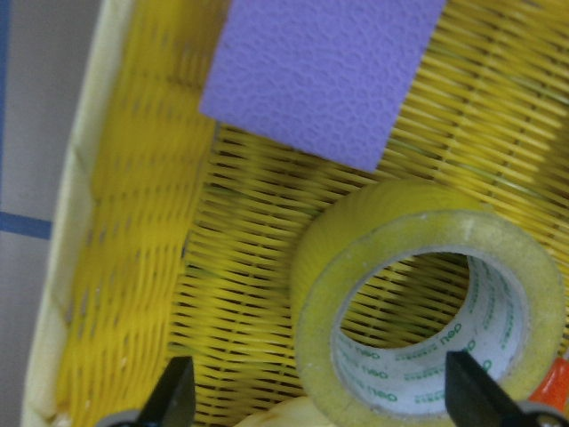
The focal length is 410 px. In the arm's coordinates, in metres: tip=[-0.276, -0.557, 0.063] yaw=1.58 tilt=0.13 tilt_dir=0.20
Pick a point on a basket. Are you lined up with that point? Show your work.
Basket: at (187, 209)
Going straight down, the gripper lands at: (317, 361)
Gap right in the picture ≈ -0.057 m
Gap up in the picture ≈ 0.054 m
Picture right, in the arm's axes = (cos(yaw), sin(yaw)) = (cos(1.58), sin(1.58)) = (-0.009, 1.000)
Picture up, in the arm's axes = (-sin(yaw), cos(yaw)) = (-1.000, -0.009)
Move = gap right × picture right + gap up × picture up = -0.057 × (-0.009, 1.000) + 0.054 × (-1.000, -0.009) = (-0.053, -0.057) m
Target = tip + move = (-0.276, -0.557) + (-0.053, -0.057) = (-0.329, -0.614) m
Length of the move = √((-0.053)² + (-0.057)²) = 0.078 m
Lined up (within 0.02 m)? 0.078 ≥ 0.02, so no
